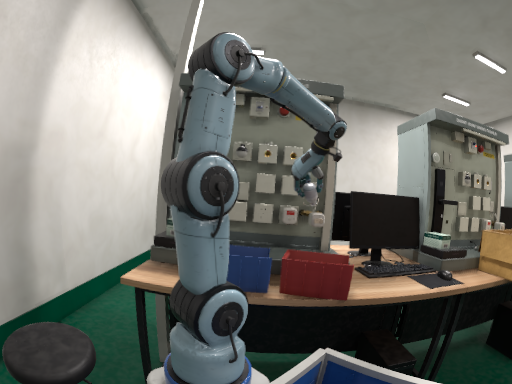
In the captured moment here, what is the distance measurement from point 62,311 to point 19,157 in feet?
3.813

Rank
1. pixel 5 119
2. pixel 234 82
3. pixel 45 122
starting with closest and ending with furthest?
pixel 234 82
pixel 5 119
pixel 45 122

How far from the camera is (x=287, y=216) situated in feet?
3.627

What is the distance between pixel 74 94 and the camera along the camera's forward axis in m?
1.402

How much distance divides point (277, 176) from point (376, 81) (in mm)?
3062

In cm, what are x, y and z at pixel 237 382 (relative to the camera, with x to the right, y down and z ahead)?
(-3.8, 39.4, 40.9)

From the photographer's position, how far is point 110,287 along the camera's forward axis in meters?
2.088

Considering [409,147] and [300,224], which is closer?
[300,224]

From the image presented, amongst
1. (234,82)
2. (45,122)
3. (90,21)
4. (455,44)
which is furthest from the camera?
(455,44)

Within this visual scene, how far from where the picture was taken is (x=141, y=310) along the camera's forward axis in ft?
2.572

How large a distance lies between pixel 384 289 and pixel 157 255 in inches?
36.05

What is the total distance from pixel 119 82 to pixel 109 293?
203.8cm

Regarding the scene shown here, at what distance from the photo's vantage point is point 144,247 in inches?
117.33

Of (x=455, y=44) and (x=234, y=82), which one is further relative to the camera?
(x=455, y=44)

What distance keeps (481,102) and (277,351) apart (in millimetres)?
4644

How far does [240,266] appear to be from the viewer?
2.519 ft

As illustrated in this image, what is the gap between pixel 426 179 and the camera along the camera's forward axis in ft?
3.851

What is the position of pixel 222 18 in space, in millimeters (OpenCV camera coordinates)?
(-356, -1842, 2183)

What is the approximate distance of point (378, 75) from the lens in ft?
9.810

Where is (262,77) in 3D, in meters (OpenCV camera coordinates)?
(0.014, -0.243, 0.490)

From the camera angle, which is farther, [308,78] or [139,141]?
[308,78]

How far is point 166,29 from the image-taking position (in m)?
2.346

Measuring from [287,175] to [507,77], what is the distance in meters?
3.608
